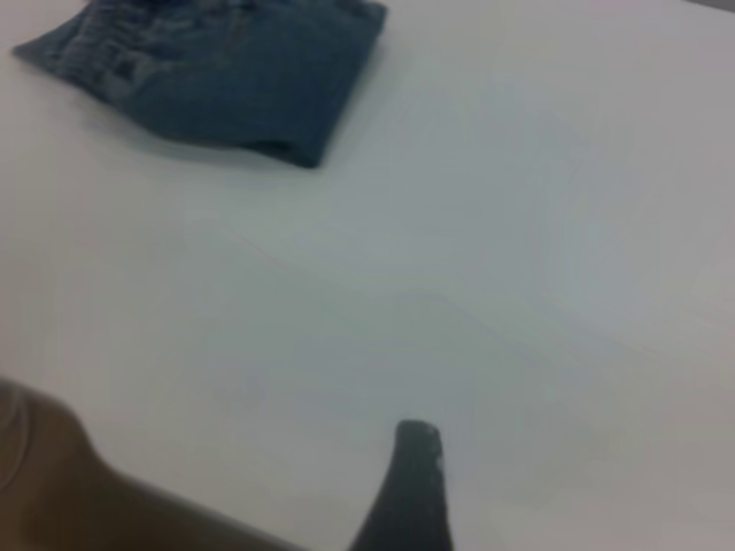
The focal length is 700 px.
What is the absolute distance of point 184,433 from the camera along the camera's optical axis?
42.0 centimetres

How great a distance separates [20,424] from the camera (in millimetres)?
424

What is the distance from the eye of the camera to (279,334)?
0.46 metres

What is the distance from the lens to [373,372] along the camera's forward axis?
0.44 metres

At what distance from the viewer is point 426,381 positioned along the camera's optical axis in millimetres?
438

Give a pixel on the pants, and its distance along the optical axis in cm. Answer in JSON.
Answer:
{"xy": [230, 75], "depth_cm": 53.3}

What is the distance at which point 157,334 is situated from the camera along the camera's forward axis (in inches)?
17.95

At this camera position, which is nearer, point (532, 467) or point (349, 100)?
point (532, 467)

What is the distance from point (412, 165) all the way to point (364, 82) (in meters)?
0.10

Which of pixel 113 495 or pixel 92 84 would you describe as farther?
pixel 92 84

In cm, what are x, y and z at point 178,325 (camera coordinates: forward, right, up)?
(46.0, -12.0, -2.9)

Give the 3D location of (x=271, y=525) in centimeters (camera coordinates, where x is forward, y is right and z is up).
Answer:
(39.1, -5.0, -13.6)

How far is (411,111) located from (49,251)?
0.29m

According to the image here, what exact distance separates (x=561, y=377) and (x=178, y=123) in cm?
33.0

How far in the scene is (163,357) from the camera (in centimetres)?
44.7

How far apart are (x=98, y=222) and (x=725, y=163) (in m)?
0.47

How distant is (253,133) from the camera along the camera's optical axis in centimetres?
52.6

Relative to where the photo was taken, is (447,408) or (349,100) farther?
(349,100)
